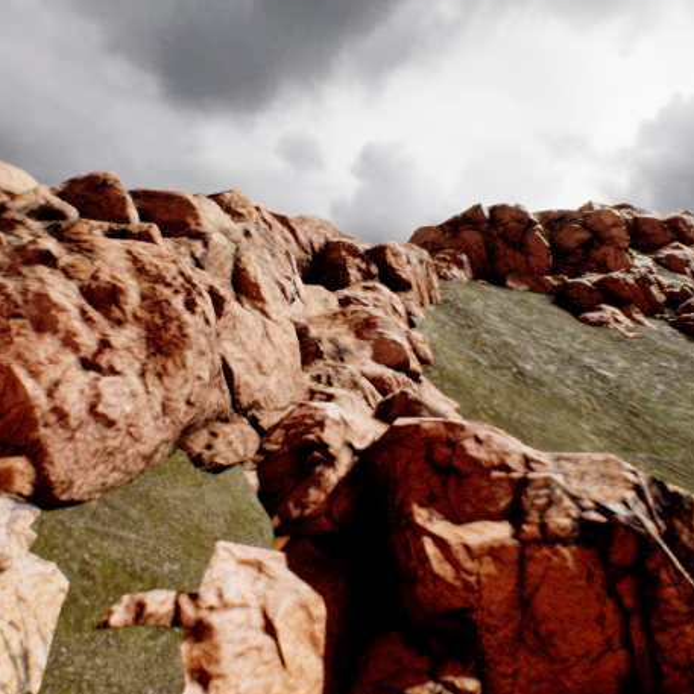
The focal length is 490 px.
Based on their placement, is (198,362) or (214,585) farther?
(198,362)

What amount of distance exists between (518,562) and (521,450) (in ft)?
10.6

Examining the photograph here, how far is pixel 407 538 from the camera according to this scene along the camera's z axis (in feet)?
39.0

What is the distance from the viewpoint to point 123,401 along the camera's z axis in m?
11.7

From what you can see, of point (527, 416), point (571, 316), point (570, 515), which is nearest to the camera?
point (570, 515)

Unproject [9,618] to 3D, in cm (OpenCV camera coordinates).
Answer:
(-520, 413, 793)

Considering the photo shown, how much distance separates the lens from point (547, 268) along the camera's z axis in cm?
6083

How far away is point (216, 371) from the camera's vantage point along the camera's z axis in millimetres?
14912

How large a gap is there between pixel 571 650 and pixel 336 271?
32.1 meters

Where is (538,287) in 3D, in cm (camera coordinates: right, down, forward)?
(2326, -746, 5907)

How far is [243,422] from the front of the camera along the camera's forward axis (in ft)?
50.9

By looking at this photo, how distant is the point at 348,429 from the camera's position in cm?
1572

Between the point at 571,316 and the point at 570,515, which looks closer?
the point at 570,515

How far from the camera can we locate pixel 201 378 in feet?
44.3

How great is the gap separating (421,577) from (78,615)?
667 centimetres

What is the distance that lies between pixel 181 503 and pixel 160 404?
249cm

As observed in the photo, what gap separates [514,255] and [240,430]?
53.6 metres

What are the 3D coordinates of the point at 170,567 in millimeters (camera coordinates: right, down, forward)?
(-3549, 4352, 10290)

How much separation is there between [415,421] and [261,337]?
768 cm

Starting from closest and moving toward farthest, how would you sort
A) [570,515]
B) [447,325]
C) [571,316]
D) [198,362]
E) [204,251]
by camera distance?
[570,515] < [198,362] < [204,251] < [447,325] < [571,316]

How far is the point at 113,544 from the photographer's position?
10150 mm

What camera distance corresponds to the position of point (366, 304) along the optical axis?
34740 millimetres

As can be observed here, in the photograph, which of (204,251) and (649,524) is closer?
(649,524)
